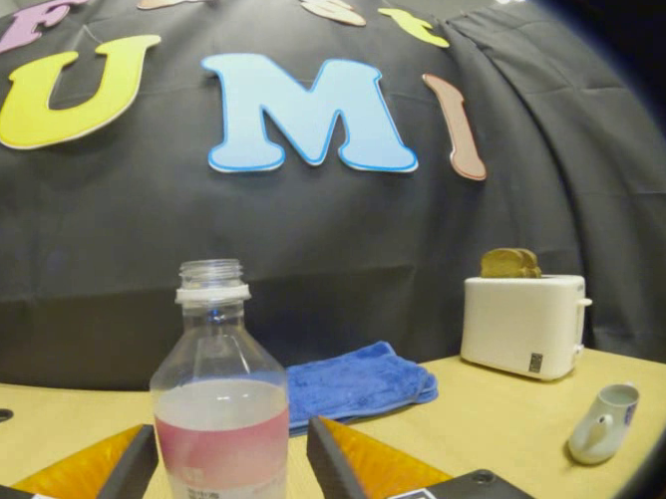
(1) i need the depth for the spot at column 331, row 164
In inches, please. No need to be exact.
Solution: Looks like 21 inches.
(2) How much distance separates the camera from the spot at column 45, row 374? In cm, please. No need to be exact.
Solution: That's 31 centimetres.
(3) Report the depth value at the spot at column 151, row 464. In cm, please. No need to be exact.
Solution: The depth is 9 centimetres.
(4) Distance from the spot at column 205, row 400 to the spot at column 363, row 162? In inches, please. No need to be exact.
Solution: Estimated: 20 inches.
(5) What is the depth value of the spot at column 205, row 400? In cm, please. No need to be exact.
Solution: It's about 10 centimetres away.
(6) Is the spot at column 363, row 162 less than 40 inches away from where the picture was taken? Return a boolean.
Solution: True
